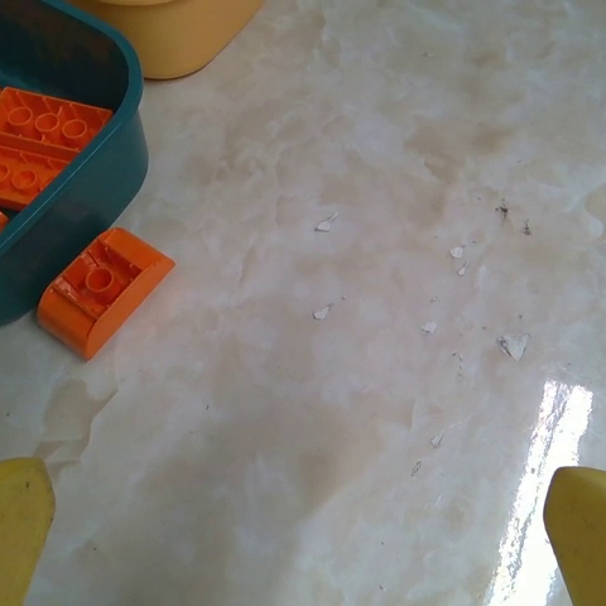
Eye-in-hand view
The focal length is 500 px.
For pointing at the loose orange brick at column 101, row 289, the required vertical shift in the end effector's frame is down.
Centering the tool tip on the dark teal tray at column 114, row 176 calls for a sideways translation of 9 centimetres left.
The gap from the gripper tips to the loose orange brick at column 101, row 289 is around 17 centimetres.
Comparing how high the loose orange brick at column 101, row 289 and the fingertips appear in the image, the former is higher.
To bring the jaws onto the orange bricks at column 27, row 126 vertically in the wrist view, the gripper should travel 4 centimetres up.
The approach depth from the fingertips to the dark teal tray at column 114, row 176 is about 16 centimetres.
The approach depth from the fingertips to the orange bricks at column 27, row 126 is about 21 centimetres.
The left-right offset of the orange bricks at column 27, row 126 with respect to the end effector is 15 centimetres left.
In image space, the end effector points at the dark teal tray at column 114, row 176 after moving up.
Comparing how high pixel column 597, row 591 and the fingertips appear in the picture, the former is lower.
